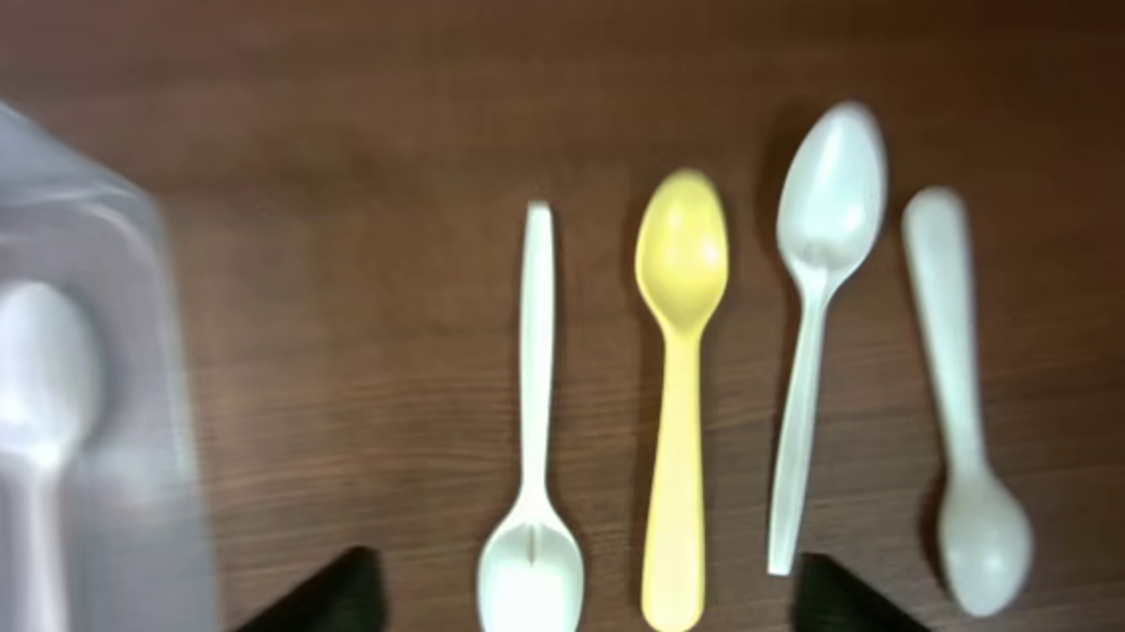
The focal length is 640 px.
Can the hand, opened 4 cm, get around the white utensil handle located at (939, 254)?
yep
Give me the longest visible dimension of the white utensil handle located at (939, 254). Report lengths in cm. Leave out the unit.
10.4
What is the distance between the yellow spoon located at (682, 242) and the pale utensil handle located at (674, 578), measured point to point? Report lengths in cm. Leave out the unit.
11.6
